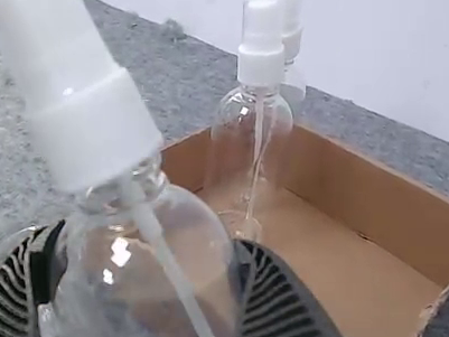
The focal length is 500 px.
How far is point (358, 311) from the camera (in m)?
0.279
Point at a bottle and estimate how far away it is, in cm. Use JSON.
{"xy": [252, 127], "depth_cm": 27.7}
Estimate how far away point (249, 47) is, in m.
0.253
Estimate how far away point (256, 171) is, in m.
0.297
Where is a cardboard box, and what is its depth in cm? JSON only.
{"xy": [379, 245], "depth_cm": 31.5}
